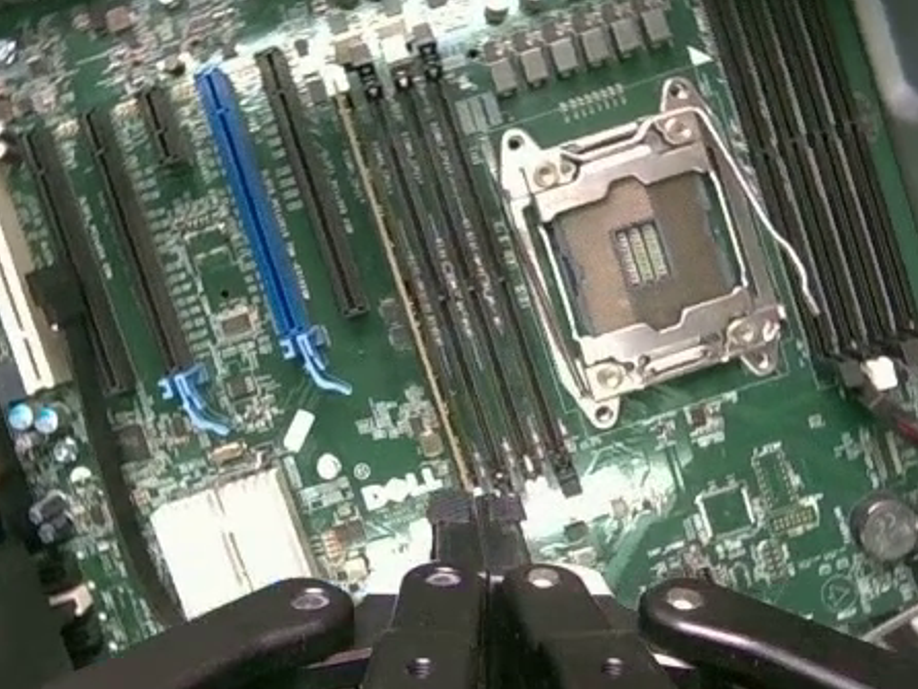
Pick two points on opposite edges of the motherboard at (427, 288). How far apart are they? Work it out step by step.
True size ≈ 30.6 cm
Opposite edges: (5, 411), (892, 154)
Size in the image = sqrt((892 - 5)^2 + (411 - 154)^2) = 923 px
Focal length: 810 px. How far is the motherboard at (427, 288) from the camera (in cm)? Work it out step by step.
Depth = focal length * true size / size in the image = 810 * 30.6 / 923 = 26.9 cm
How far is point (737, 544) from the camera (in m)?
0.27
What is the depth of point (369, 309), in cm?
26.8
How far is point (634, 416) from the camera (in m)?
0.27
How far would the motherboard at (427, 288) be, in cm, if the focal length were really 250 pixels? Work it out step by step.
Depth = focal length * true size / size in the image = 250 * 30.6 / 923 = 8.3 cm
